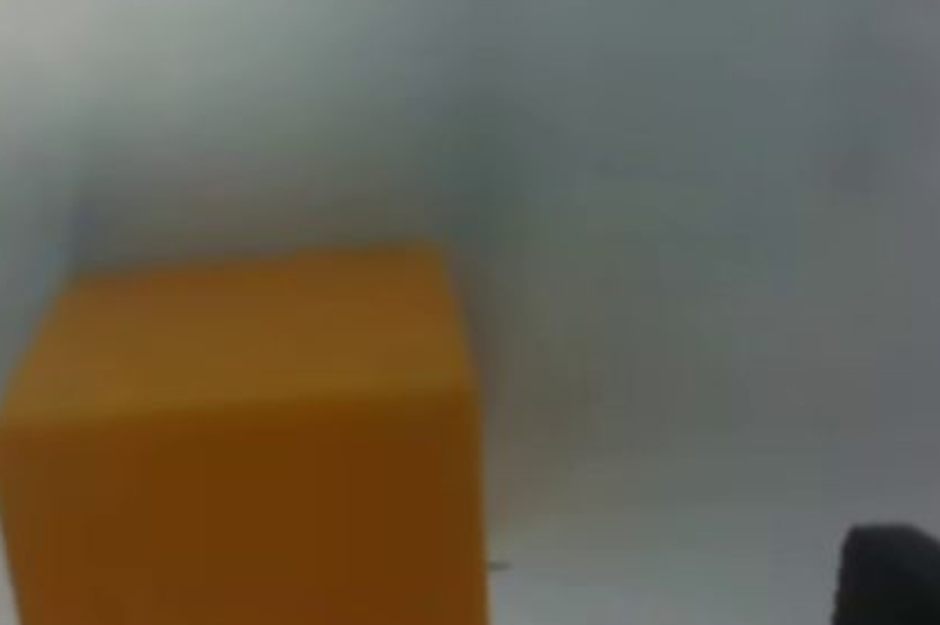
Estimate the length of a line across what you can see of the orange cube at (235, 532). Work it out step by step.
Actual size ≈ 4.1 cm
Edges: (7, 544), (482, 521)
Size in the image = √((482 - 7)² + (544 - 521)²) = 476 px
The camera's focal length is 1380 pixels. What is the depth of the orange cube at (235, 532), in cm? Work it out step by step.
Distance from the camera = focal length · actual size / size in the image = 1380 · 4.1 / 476 = 11.9 cm
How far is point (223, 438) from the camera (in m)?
0.116
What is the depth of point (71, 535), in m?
0.117
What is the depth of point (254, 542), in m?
0.119
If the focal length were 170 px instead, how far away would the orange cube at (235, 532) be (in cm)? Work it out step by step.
Distance from the camera = focal length · actual size / size in the image = 170 · 4.1 / 476 = 1.5 cm
